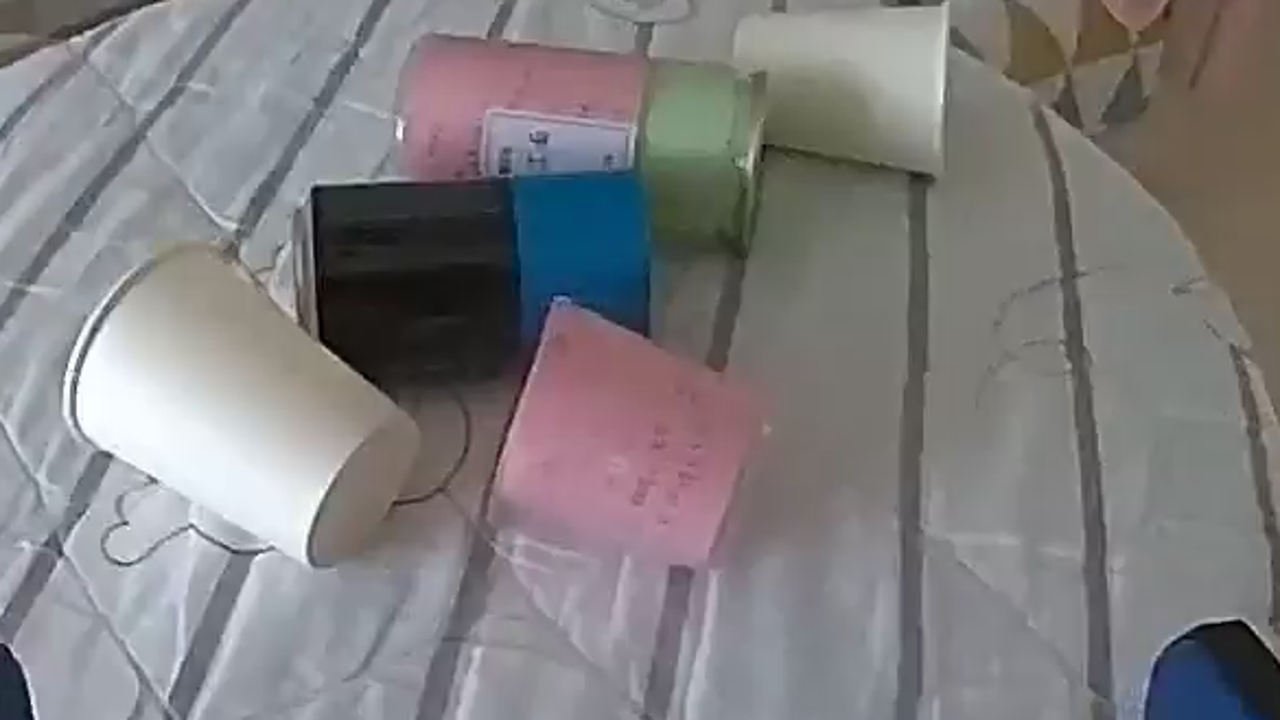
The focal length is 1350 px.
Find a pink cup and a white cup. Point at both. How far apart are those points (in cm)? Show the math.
Pink cup: at (626, 449), depth ~ 36.2 cm
White cup: at (200, 379), depth ~ 36.5 cm
Difference in the image plane ~ 12.0 cm
Depth difference = 36.5 - 36.2 = 0.3 cm
Distance = sqrt(difference in the image plane**2 + depth difference**2) = sqrt(12.0**2 + 0.3**2) = 12.0 cm
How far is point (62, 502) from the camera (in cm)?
39.5
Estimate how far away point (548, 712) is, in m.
0.349
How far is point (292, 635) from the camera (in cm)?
36.3
